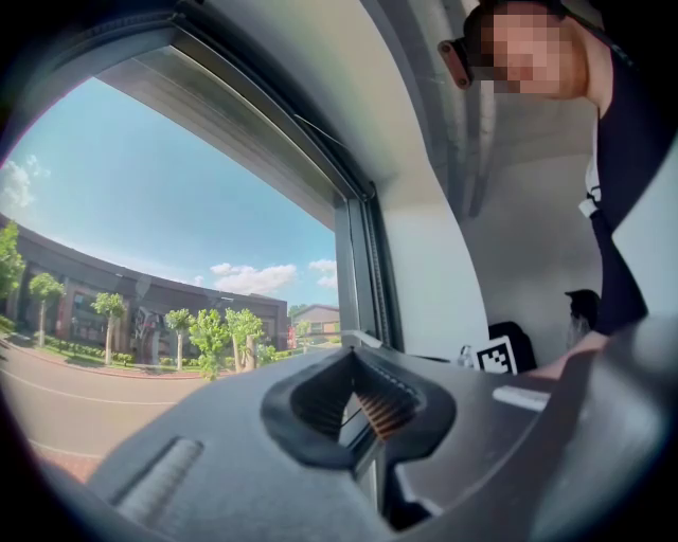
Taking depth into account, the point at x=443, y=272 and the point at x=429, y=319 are 14.2 centimeters apart.
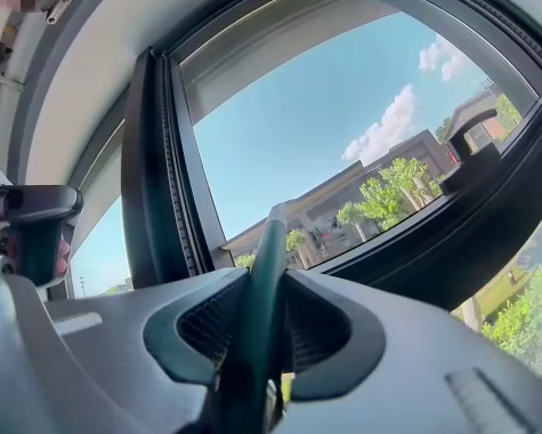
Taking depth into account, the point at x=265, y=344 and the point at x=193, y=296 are 4.2 centimeters apart.
